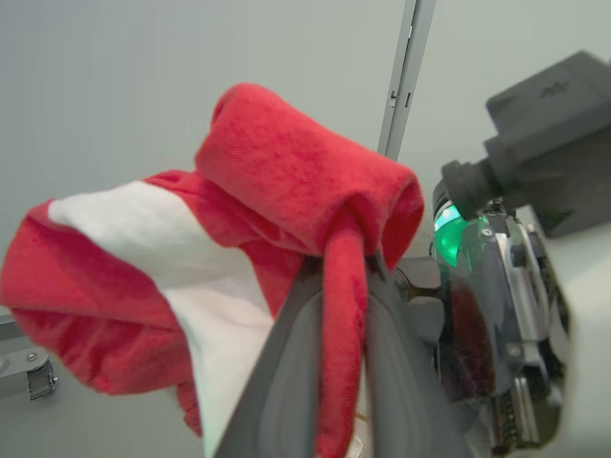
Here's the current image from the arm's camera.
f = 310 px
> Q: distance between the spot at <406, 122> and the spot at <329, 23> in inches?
12.4 inches
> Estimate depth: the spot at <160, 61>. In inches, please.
19.3 inches
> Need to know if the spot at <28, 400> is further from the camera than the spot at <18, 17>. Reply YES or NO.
YES
